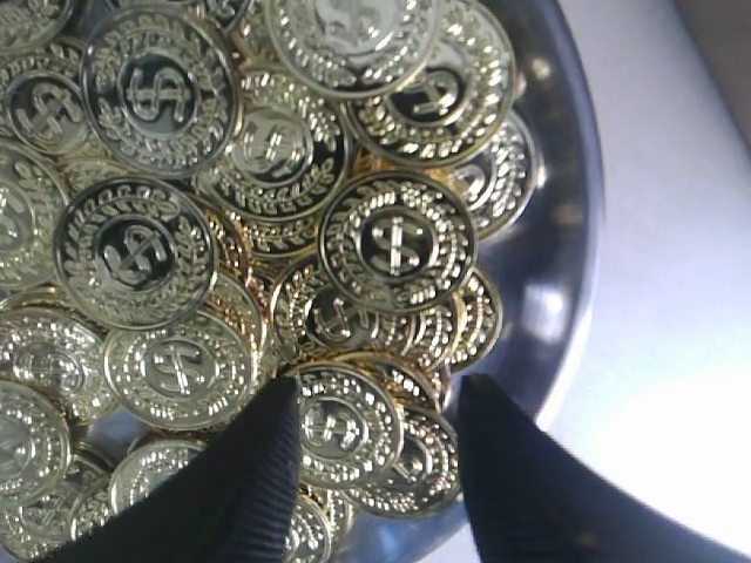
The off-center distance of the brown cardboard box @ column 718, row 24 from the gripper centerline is 64 millimetres to the right.
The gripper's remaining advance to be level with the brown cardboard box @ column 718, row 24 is 18 millimetres.
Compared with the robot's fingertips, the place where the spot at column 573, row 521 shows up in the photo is lower.
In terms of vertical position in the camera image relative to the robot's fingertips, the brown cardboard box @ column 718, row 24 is further up.
